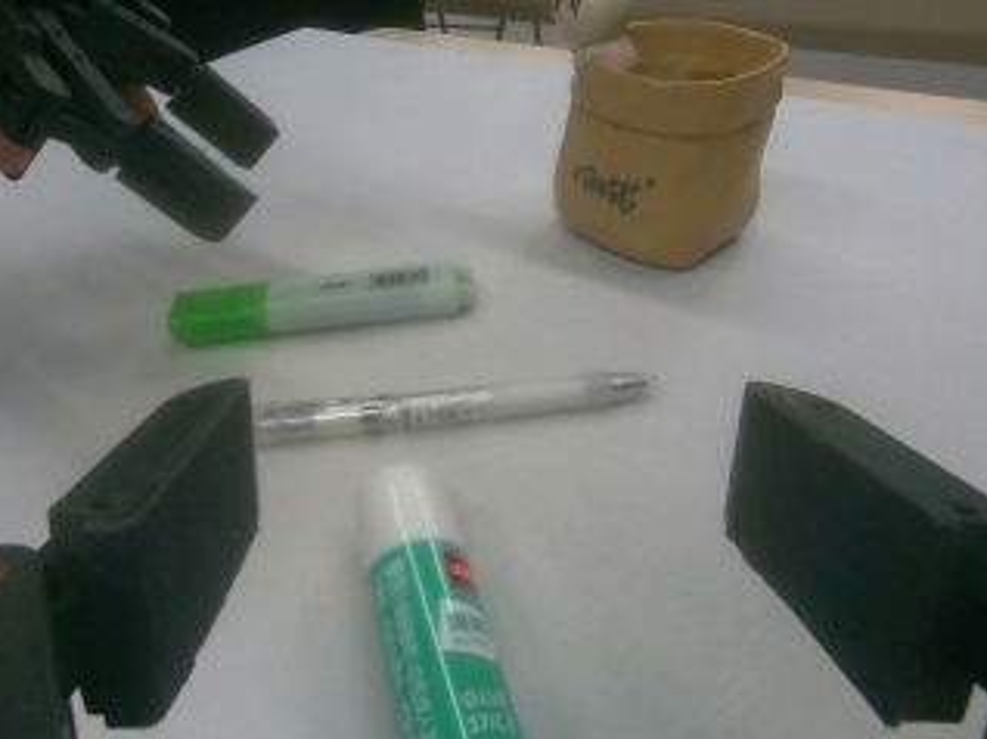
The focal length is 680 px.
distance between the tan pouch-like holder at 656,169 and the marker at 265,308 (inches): 6
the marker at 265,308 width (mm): 20
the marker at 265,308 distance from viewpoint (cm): 26
